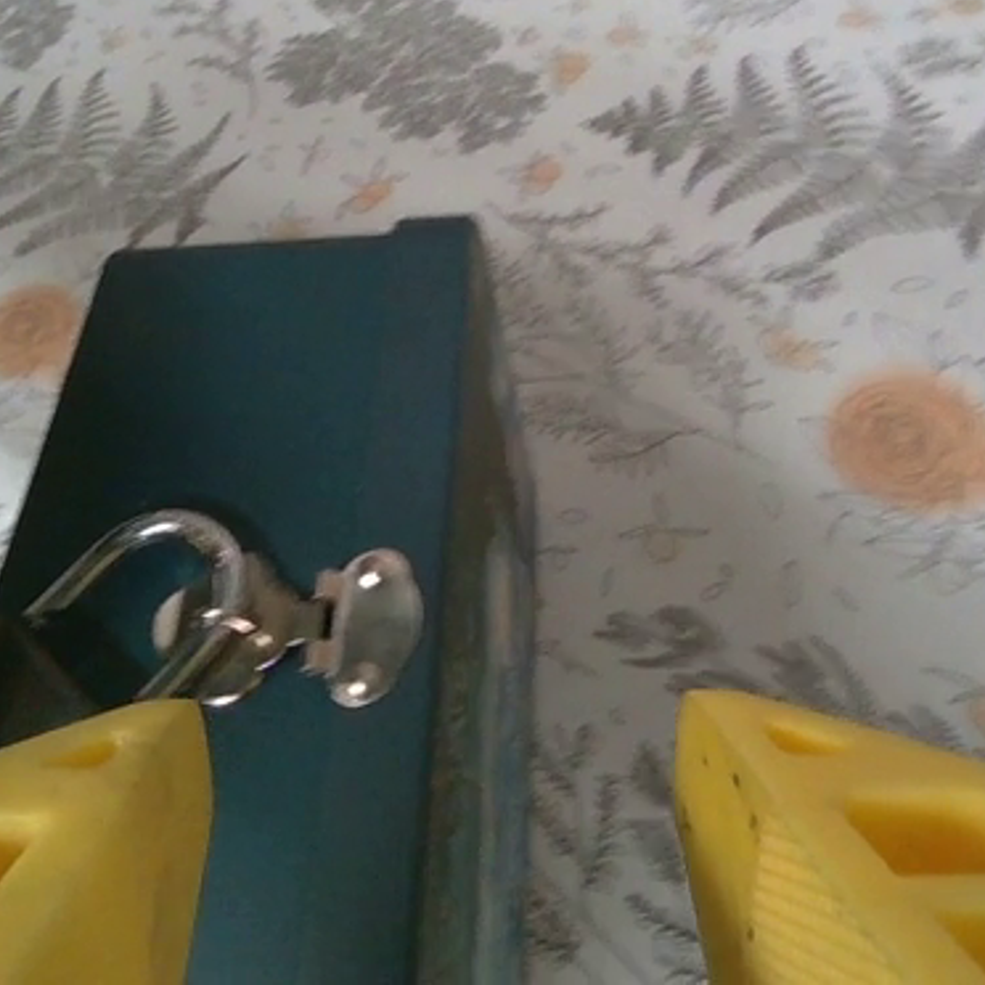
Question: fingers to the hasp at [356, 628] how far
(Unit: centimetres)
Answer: 6.1 cm

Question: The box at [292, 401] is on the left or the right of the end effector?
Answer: left

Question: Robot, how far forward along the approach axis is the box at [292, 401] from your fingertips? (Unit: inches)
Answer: 3.4 in

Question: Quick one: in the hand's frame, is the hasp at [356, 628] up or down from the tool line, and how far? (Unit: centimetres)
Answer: 3.1 cm down

